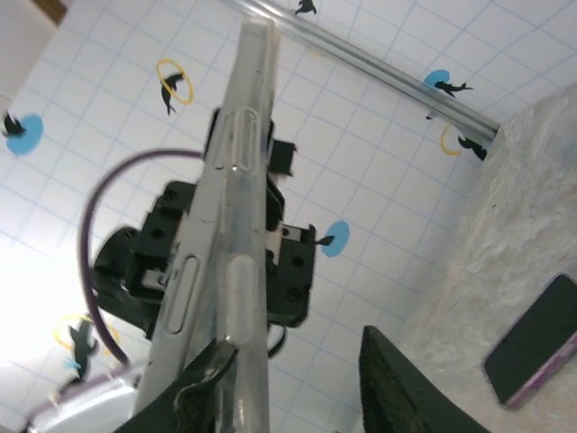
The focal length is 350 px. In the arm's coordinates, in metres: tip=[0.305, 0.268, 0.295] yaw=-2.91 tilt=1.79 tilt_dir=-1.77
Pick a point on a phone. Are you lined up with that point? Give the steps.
Phone: at (539, 342)
Going straight down, the gripper lands: right of the image
Gap right in the image ~ 0.039 m (measured in the arm's xy plane; from this camera angle, the point appears left of the landing spot)
Gap up in the image ~ 0.272 m
Image right, in the arm's axes = (cos(yaw), sin(yaw)) = (cos(-2.91), sin(-2.91)) = (-0.973, -0.230)
Image up, in the arm's axes = (-sin(yaw), cos(yaw)) = (0.230, -0.973)
Move = gap right * image right + gap up * image up = 0.039 * (-0.973, -0.230) + 0.272 * (0.230, -0.973) = (0.025, -0.274) m
Target = tip + move = (0.305, 0.268) + (0.025, -0.274) = (0.330, -0.006) m
Length of the move = sqrt(0.025**2 + (-0.274)**2) = 0.275 m
Lined up (within 0.02 m)? 0.275 >= 0.02, so no
